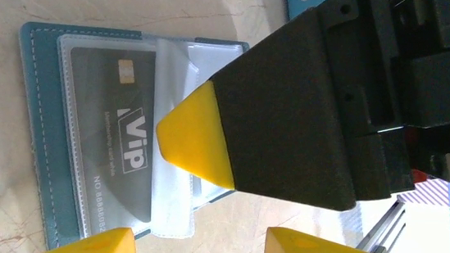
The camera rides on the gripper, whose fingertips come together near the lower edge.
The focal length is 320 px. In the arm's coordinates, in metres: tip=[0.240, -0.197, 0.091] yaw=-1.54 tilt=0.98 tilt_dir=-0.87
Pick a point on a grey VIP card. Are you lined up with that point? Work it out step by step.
Grey VIP card: pixel (113, 80)
Going straight down, the gripper lands at: (83, 217)
Error right in the image ≈ 0.011 m
Error up in the image ≈ 0.059 m
Image right, in the arm's axes = (cos(yaw), sin(yaw)) = (cos(-1.54), sin(-1.54)) = (0.031, -1.000)
Image up, in the arm's axes = (-sin(yaw), cos(yaw)) = (1.000, 0.031)
Move = error right * image right + error up * image up = 0.011 * (0.031, -1.000) + 0.059 * (1.000, 0.031) = (0.059, -0.009) m
Goal = tip + move = (0.240, -0.197) + (0.059, -0.009) = (0.299, -0.206) m
Length of the move = sqrt(0.059^2 + (-0.009)^2) = 0.060 m
Lined up (within 0.02 m)? 0.060 >= 0.02, so no
